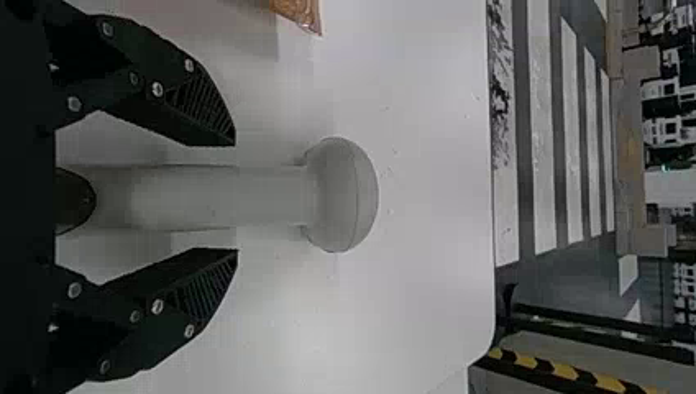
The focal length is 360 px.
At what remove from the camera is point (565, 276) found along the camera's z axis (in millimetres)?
3306

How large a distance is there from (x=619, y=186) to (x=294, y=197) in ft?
21.48

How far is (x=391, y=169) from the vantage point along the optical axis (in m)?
0.32

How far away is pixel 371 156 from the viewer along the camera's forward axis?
1.005 ft

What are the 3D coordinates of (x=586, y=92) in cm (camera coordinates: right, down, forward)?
(274.8, -121.2, 416.8)

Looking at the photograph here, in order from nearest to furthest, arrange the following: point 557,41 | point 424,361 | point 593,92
point 424,361 < point 557,41 < point 593,92

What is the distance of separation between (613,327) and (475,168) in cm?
220.8

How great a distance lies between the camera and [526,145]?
268.4 centimetres

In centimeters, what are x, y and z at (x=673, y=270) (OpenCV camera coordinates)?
(1004.3, 234.3, 1109.7)

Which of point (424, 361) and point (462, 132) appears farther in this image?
point (462, 132)

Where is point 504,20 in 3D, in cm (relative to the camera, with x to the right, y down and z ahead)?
(105.9, -122.8, 248.2)

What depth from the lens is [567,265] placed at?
10.983ft

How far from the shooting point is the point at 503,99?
7.904ft

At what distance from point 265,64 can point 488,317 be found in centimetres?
40.1

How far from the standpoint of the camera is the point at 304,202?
0.18m

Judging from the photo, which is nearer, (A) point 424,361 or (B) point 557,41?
(A) point 424,361

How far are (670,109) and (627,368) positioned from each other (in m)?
7.52

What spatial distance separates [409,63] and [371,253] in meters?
0.19

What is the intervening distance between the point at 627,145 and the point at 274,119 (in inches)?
277.65

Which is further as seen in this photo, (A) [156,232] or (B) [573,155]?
(B) [573,155]

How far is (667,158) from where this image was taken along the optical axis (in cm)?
752.6

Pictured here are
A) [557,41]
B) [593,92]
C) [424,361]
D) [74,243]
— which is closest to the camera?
[74,243]

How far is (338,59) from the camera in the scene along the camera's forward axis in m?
0.28
